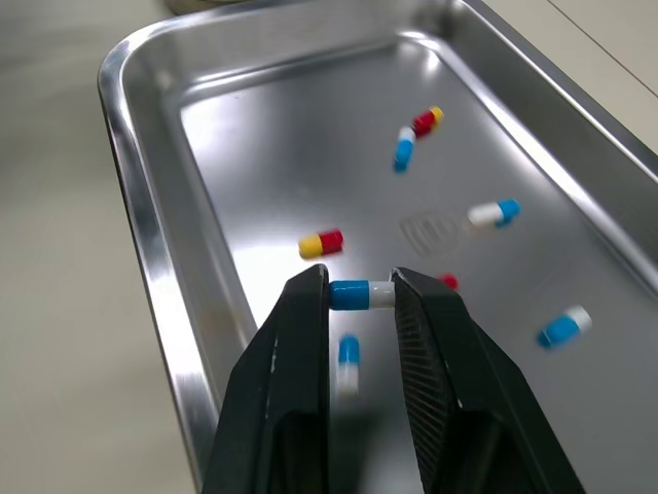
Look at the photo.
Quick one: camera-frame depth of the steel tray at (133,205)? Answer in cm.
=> 14.9
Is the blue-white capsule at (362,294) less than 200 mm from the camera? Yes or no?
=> yes
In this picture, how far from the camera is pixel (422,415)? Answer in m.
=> 0.072
